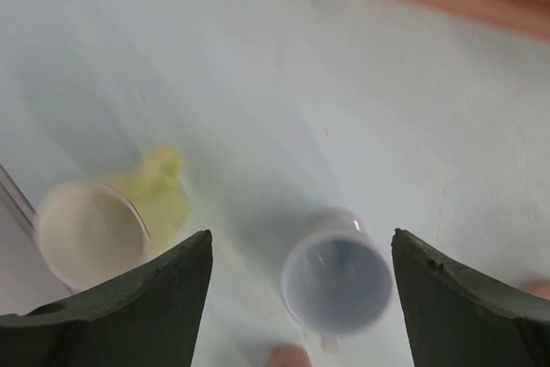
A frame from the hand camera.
Starting at the yellow mug @ [96, 230] in the picture, which direction, right or left, leads horizontally to the lavender mug @ [337, 282]?
A: left
B: right
Answer:
B
If you covered the right half of this photo with your hand, would most of the yellow mug @ [96, 230] still be visible?
A: no
B: yes
Answer:
B
